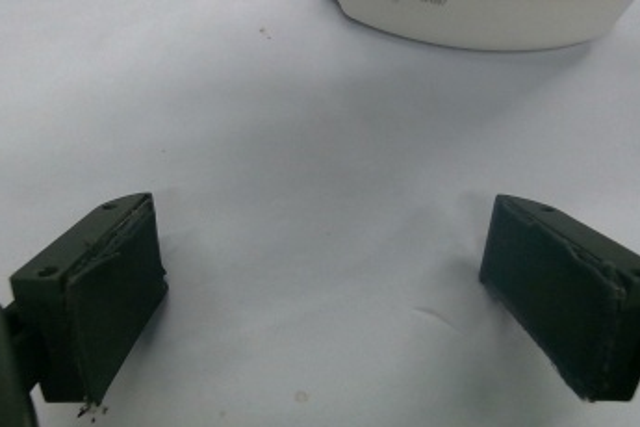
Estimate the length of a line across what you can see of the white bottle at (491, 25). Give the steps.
Physical size ≈ 8.2 cm
Edges: (370, 25), (613, 25)
Size in pixels = 613 - 370 = 243 px
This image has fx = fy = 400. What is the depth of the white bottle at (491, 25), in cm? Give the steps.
Depth = focal length × physical size / size in pixels = 400 × 8.2 / 243 = 13.5 cm
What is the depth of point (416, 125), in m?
0.120
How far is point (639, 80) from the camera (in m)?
0.130
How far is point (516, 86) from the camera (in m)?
0.127
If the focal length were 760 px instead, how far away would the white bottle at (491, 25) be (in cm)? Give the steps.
Depth = focal length × physical size / size in pixels = 760 × 8.2 / 243 = 25.6 cm
